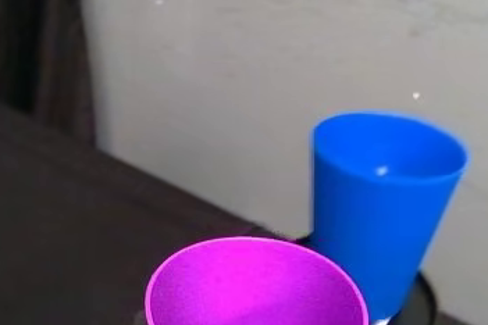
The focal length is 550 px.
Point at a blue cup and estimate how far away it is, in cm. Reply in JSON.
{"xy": [391, 215], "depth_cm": 21.0}
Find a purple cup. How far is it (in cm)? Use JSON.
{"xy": [245, 302], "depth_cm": 15.4}
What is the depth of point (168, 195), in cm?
50.5
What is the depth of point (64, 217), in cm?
47.0
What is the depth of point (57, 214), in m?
0.473
